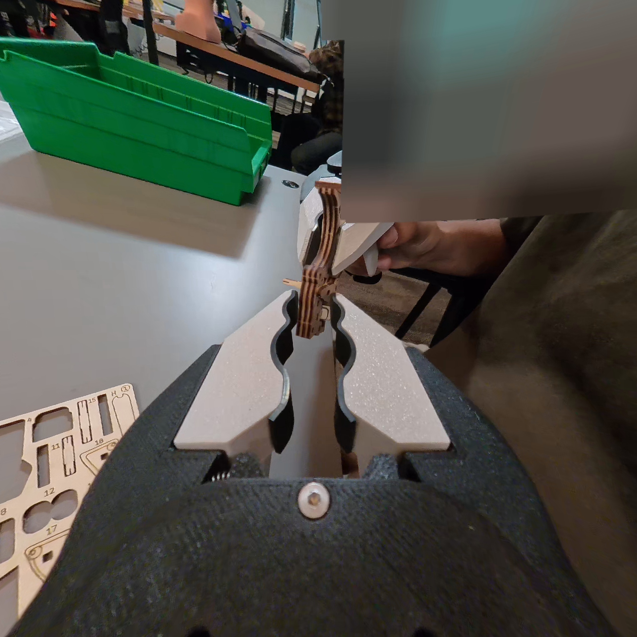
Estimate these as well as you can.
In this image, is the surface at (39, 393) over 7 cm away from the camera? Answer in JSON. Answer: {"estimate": true}
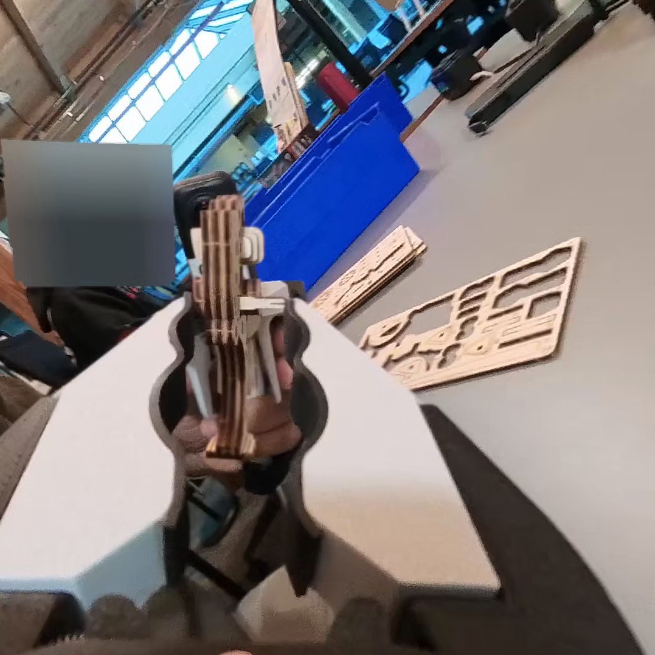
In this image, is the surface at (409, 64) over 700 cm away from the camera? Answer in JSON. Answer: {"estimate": false}
